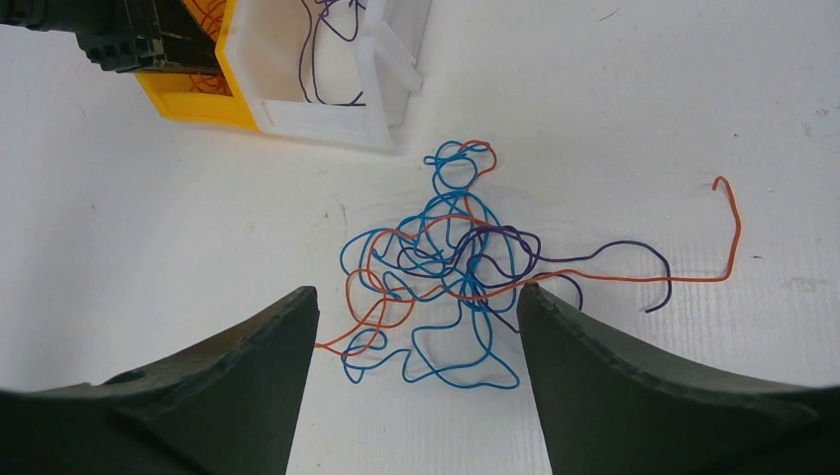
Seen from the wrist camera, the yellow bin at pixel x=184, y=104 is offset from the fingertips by 20.3cm to the left.
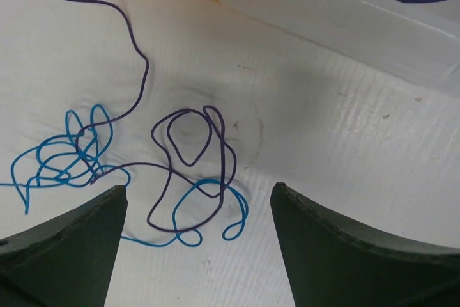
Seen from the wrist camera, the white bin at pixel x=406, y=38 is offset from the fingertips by 11.0cm to the right.
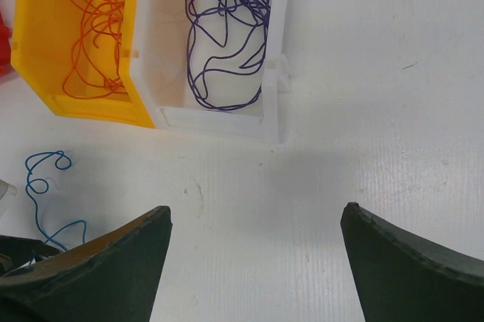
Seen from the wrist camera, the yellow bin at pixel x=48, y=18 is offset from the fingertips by 19.5cm to the left.
